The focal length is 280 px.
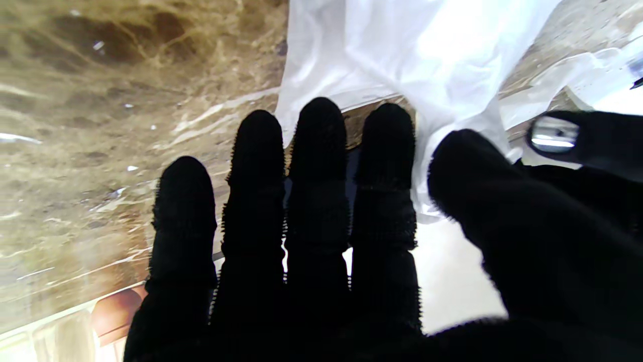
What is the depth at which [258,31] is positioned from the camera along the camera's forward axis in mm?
94

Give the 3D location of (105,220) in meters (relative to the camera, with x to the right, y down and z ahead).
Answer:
(-0.135, 0.027, 0.179)

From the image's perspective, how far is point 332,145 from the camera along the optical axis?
0.080 meters

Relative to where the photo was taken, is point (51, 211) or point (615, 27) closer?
point (51, 211)

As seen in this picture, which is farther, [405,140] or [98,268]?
[98,268]

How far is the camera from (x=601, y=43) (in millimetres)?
257

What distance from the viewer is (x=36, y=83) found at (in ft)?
0.259

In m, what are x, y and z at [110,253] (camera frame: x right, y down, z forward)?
(-0.179, 0.066, 0.243)

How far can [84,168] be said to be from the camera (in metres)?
0.122

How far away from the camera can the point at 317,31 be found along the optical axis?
0.343 ft

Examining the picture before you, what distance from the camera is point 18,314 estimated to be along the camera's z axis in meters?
0.309

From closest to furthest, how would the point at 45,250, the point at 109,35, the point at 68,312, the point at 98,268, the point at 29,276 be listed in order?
1. the point at 109,35
2. the point at 45,250
3. the point at 29,276
4. the point at 98,268
5. the point at 68,312

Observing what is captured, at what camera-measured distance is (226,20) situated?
0.086 meters

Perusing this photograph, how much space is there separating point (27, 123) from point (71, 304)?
421 millimetres

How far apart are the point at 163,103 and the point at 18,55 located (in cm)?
4.1

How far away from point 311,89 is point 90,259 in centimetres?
24.5

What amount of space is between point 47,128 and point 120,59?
0.133ft

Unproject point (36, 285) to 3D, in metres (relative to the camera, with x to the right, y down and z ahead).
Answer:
(-0.248, 0.096, 0.242)

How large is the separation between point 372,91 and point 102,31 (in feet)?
0.434

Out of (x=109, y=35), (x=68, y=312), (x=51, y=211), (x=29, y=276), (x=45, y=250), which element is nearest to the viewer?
(x=109, y=35)

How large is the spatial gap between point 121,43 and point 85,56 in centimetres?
1.1

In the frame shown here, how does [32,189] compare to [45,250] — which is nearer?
[32,189]

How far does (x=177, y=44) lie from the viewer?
8.7 cm
